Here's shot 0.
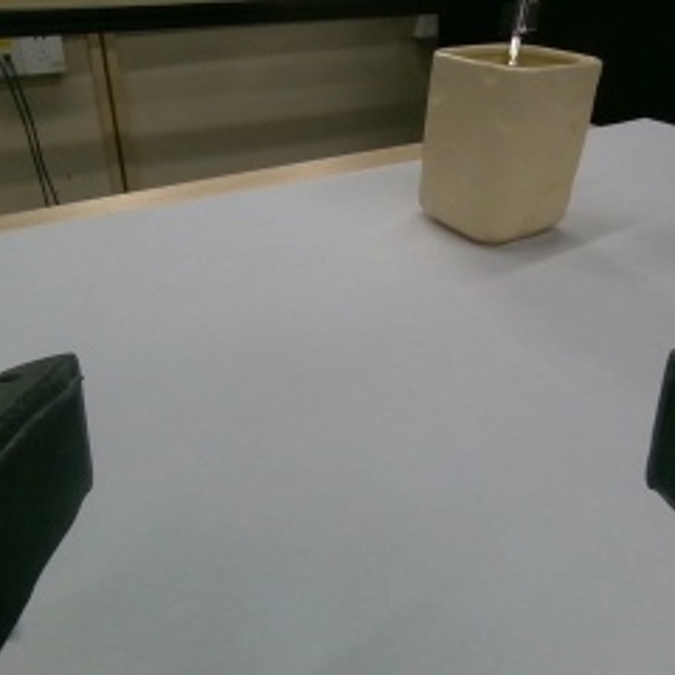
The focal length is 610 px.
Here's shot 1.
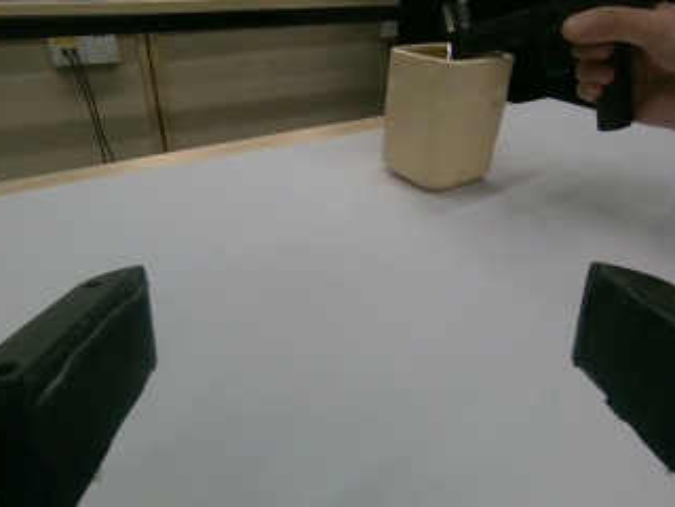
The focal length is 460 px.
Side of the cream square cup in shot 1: right.
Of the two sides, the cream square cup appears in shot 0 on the right.
